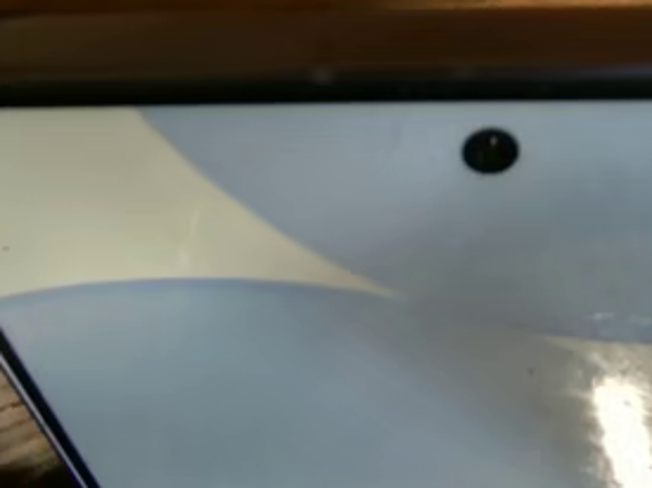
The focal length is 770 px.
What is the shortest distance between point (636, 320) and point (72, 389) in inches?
1.80

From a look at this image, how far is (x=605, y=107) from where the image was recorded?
0.147ft

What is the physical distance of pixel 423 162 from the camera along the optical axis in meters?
0.049

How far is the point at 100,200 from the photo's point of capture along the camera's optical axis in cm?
5.4

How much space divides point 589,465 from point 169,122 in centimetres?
4.6

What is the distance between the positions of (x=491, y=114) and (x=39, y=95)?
0.028 meters

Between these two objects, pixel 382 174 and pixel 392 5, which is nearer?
pixel 382 174

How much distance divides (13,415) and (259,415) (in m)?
0.028

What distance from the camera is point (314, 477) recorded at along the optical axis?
71 mm

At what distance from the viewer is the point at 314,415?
6.6 centimetres

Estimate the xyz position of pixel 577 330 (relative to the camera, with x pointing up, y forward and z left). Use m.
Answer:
(-0.006, 0.056, -0.019)

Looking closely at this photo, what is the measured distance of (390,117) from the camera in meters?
0.047

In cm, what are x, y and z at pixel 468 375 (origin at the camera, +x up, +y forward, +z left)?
(-1.1, 6.0, -1.1)

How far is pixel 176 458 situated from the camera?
71 millimetres

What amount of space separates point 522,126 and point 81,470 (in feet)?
0.176

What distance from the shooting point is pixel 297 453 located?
0.069 m

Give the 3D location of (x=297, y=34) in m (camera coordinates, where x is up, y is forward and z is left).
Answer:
(0.013, 0.050, 0.002)

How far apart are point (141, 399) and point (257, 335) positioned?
1.3 cm

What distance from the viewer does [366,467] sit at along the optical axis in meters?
0.069

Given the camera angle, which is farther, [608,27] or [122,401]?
[122,401]
